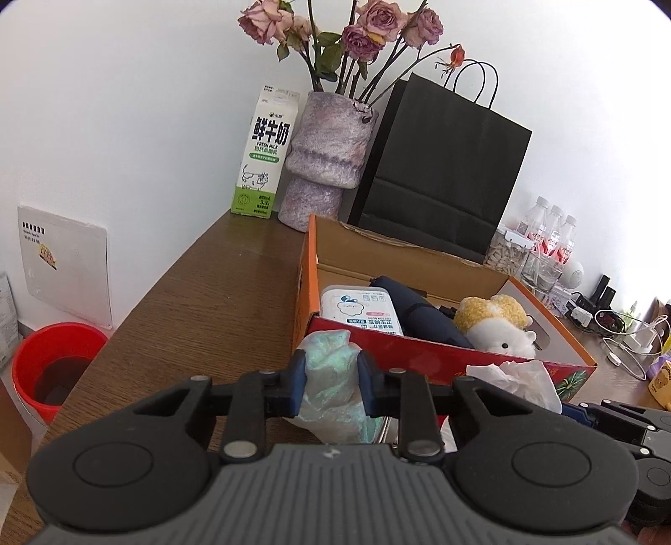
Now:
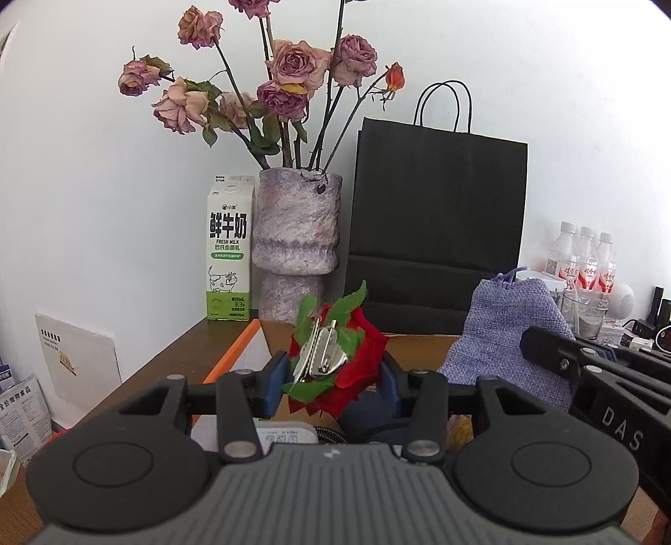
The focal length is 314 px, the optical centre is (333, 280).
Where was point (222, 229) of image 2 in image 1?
[265, 133]
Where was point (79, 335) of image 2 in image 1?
[68, 226]
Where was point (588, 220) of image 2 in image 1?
[560, 202]
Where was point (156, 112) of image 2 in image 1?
[246, 19]
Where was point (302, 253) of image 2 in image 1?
[338, 168]
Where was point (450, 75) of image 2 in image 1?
[485, 58]
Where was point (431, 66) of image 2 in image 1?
[469, 43]
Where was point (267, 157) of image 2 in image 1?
[323, 82]
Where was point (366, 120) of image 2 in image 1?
[412, 74]
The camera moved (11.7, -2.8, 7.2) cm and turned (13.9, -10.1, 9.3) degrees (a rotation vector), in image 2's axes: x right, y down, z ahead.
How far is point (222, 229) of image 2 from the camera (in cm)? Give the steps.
Match in image 1: (265, 133)
Lens distortion: too large to triangulate
Estimated depth: about 45.3 cm
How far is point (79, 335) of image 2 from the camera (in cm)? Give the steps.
Match in image 1: (68, 226)
Lens distortion: too large to triangulate
Estimated depth: about 65.9 cm
